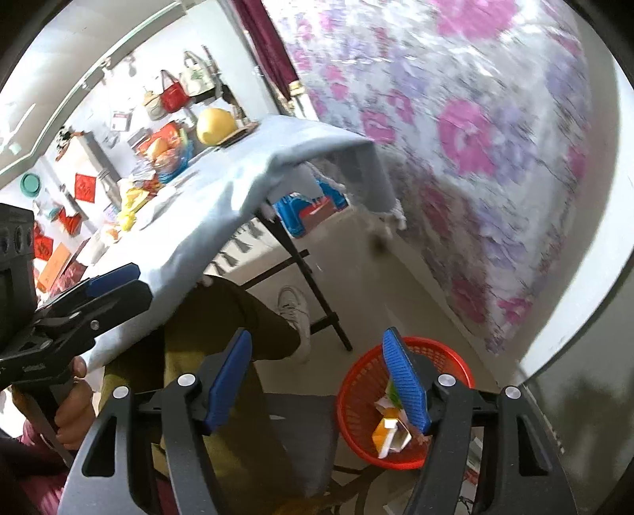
When the surface at (x=367, y=233) and the white shoe at (x=295, y=311) are compared by distance to the camera, the closer is the white shoe at (x=295, y=311).
Relative to the camera, the orange carton at (x=390, y=434) sits at a depth of 28.2 cm.
The 3D distance between the white shoe at (x=295, y=311) and the surface at (x=214, y=220) comes to 52.8 cm.
In the comparison between the surface at (x=423, y=316) and the surface at (x=214, y=220), the closer to the camera is the surface at (x=214, y=220).
From the orange carton at (x=390, y=434) to the surface at (x=367, y=233) it is 101.2 cm.
